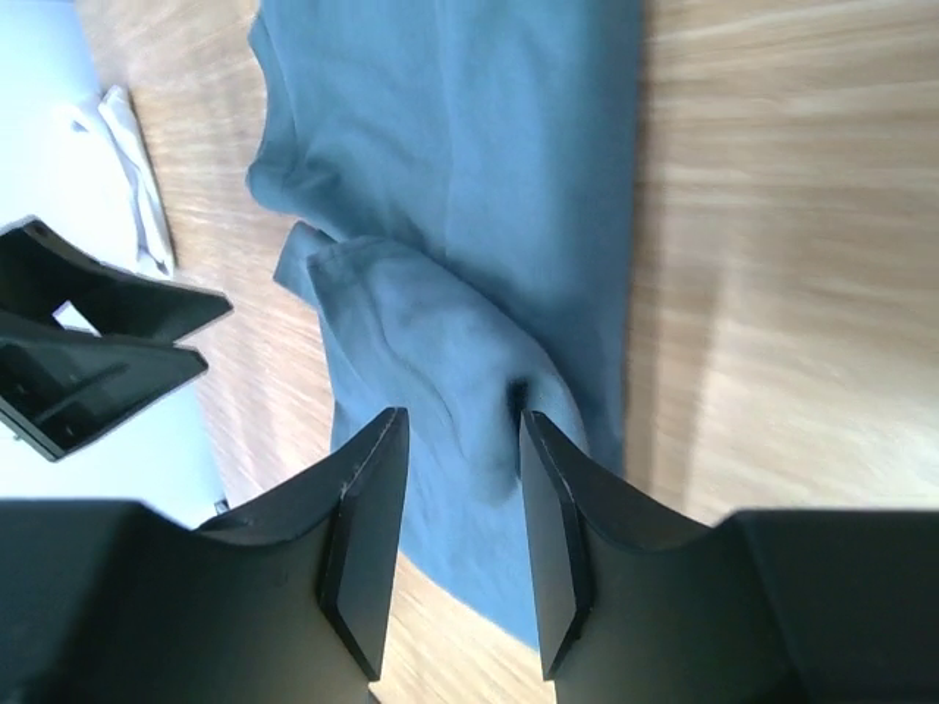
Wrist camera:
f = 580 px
<question>Along the gripper's pointing direction, would the blue cloth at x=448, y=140 lie beyond a 6.4 centimetres advance? (yes/no)</question>
<answer>yes</answer>
